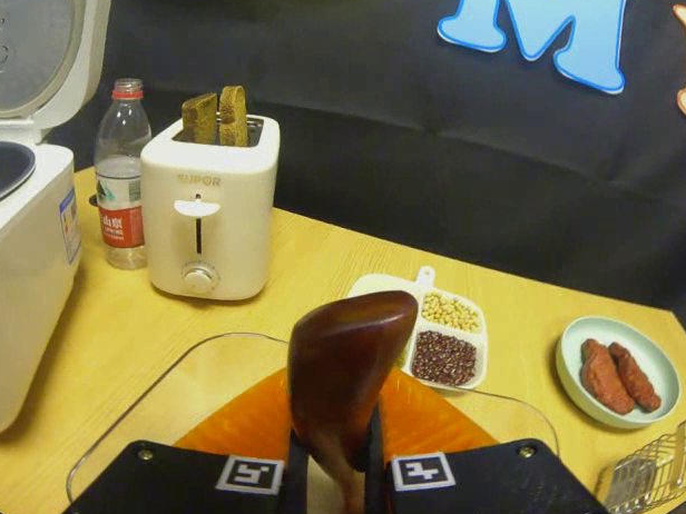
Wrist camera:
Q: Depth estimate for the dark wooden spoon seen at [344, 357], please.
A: 78 mm.
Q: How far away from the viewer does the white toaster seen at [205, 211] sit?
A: 254 mm.
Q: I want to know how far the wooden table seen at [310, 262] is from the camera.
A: 436 mm.
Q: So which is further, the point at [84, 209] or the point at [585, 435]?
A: The point at [84, 209].
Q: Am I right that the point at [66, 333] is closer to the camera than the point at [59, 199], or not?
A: No.
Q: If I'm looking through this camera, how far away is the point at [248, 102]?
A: 504 mm.
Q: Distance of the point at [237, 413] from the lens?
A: 104 mm.
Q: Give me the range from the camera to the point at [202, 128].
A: 286 mm.
